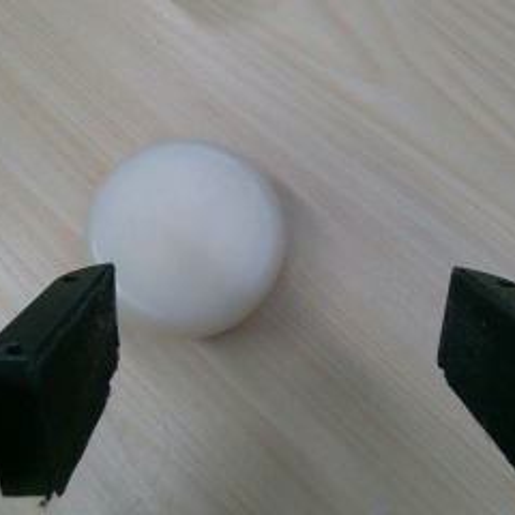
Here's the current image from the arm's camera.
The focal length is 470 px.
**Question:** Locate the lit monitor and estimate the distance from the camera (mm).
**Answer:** No lit monitor in view, so I can't say.

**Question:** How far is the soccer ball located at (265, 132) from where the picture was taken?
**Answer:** This photo doesn't show any soccer ball.

